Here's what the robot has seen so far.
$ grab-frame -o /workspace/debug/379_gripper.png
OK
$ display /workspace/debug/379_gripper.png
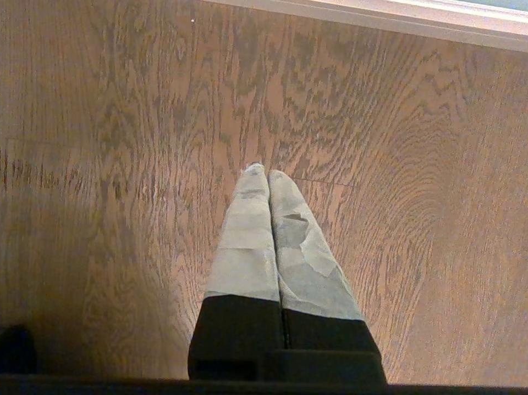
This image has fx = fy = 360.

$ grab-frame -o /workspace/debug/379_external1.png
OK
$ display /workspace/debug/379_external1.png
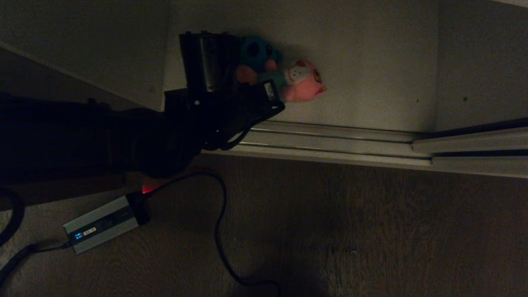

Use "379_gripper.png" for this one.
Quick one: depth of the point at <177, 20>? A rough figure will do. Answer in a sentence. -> From where the picture was taken, the point at <177, 20> is about 48 cm away.
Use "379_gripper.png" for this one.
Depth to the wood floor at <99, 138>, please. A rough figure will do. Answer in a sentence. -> The distance between the lens and the wood floor at <99, 138> is 50 cm.
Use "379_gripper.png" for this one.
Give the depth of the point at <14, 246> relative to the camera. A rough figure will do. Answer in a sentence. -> The camera is separated from the point at <14, 246> by 51 cm.
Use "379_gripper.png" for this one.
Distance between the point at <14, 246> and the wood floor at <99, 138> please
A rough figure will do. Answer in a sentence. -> The direct distance between the point at <14, 246> and the wood floor at <99, 138> works out to 22 cm.
